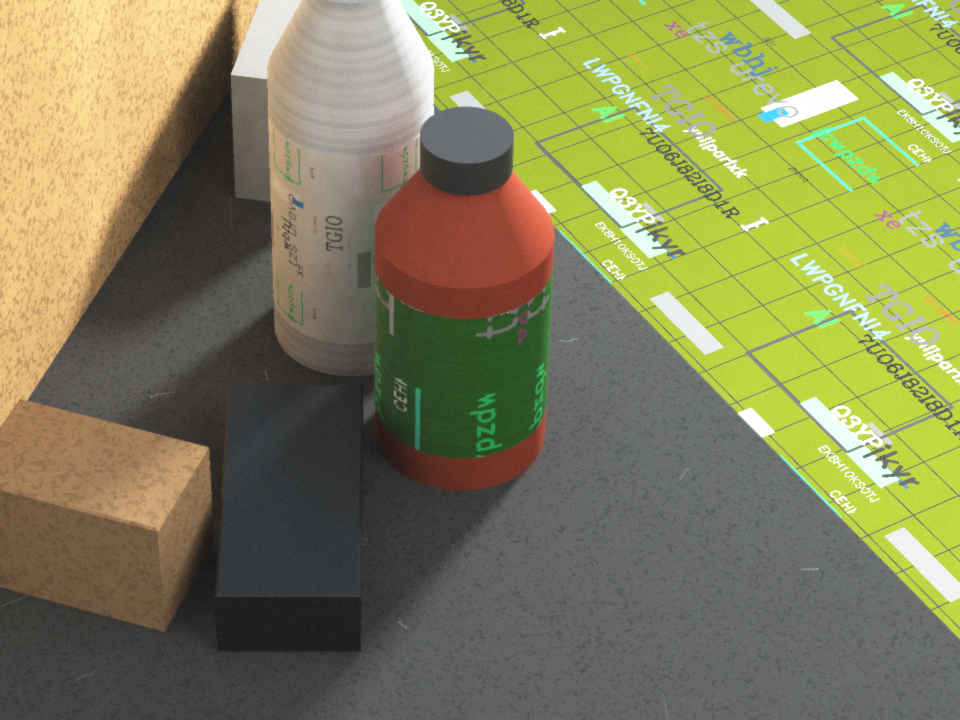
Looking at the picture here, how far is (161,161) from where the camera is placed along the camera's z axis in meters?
1.151

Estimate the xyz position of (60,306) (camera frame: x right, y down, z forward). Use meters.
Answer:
(-0.148, -0.019, 1.082)

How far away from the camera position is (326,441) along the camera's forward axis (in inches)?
40.14

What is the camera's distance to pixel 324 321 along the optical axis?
1.069 meters

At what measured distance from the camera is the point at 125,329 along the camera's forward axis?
110.0cm

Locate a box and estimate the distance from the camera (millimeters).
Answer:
(101, 514), 963 millimeters

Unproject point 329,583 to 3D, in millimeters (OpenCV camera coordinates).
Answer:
(-48, 71, 970)

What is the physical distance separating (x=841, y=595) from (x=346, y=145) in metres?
0.221

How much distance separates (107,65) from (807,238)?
1151 mm

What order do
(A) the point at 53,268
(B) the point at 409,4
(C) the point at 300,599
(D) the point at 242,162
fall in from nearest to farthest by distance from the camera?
(C) the point at 300,599 < (A) the point at 53,268 < (D) the point at 242,162 < (B) the point at 409,4

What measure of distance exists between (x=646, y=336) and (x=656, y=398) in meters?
0.033

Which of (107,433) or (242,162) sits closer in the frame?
(107,433)

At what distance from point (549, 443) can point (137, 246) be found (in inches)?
7.19

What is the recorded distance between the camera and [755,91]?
2296 mm

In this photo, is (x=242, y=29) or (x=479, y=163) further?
(x=242, y=29)

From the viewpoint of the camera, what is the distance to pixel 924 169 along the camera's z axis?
2229 millimetres

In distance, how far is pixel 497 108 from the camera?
7.456 feet

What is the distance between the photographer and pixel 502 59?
7.608 feet
